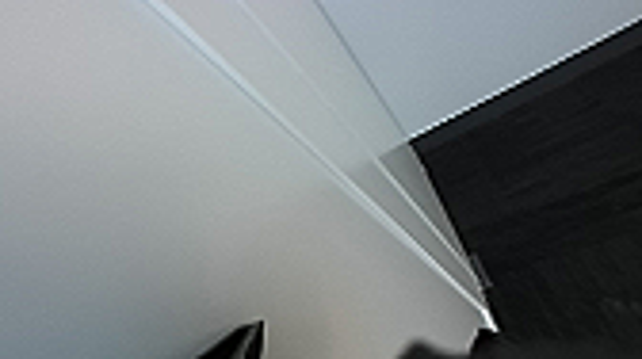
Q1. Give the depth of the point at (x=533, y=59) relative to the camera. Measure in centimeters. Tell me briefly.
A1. In camera coordinates, the point at (x=533, y=59) has a depth of 103.3 cm.

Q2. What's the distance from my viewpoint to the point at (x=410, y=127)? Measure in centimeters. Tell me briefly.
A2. The distance from the camera to the point at (x=410, y=127) is 121.1 cm.

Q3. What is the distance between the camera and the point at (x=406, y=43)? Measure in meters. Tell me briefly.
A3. The point at (x=406, y=43) lies at roughly 0.975 m from the camera.

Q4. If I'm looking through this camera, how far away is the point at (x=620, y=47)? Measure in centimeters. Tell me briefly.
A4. The range from the camera to the point at (x=620, y=47) is 101.2 cm.

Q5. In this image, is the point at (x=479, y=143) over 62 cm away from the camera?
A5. Yes.

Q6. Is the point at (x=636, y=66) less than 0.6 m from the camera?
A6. No.

